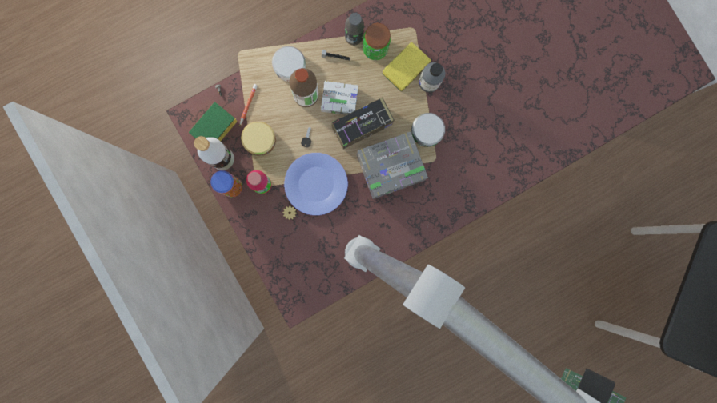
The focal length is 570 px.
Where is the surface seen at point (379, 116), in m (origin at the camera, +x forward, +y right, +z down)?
(1.424, 0.053, -0.213)

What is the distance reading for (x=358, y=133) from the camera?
1420 millimetres

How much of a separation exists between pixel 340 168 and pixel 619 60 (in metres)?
0.806

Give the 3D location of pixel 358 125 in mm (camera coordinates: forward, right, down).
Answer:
(1421, -1, -189)

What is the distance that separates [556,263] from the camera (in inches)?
84.66

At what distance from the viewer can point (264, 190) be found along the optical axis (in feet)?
4.640

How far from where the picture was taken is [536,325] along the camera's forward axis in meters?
2.131

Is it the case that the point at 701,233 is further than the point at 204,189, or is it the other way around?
the point at 204,189

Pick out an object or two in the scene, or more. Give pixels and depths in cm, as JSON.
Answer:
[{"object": "can", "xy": [287, 61], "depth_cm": 145.7}, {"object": "bottle", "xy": [304, 87], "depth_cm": 134.0}, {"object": "box", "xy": [362, 123], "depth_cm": 142.2}]

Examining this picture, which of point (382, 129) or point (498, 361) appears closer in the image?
point (498, 361)

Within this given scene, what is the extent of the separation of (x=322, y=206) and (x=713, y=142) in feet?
5.464

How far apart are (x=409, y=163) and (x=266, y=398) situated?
1.148 meters

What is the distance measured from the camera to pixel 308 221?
1.465 metres

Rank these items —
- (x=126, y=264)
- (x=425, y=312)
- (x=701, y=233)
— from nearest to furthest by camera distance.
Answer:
(x=425, y=312)
(x=126, y=264)
(x=701, y=233)

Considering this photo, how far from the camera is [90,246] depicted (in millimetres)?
1041

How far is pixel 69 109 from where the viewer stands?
83.61 inches

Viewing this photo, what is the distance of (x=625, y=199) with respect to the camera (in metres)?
2.178

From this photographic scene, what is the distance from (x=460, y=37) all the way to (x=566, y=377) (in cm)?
88.6
